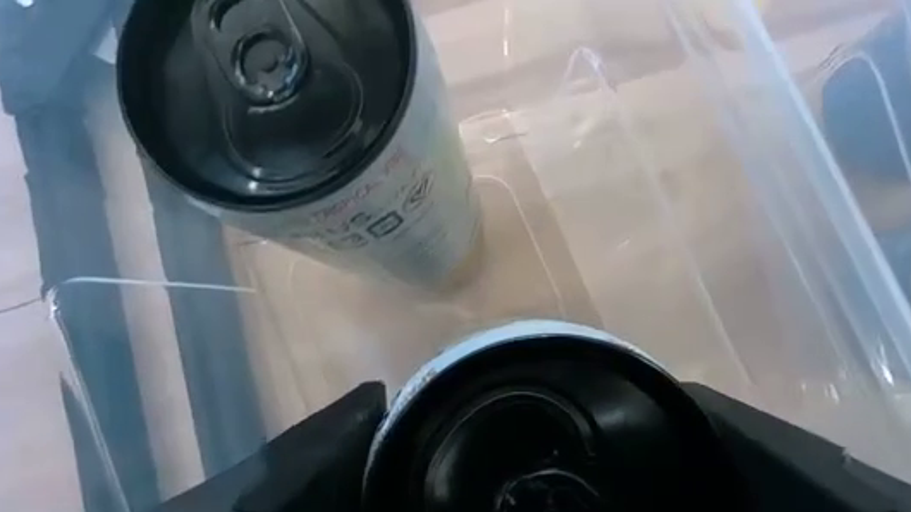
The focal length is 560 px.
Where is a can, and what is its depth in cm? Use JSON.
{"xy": [545, 505], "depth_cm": 7.7}
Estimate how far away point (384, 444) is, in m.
0.08
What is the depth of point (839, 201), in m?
0.24
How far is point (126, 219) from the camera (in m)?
0.26
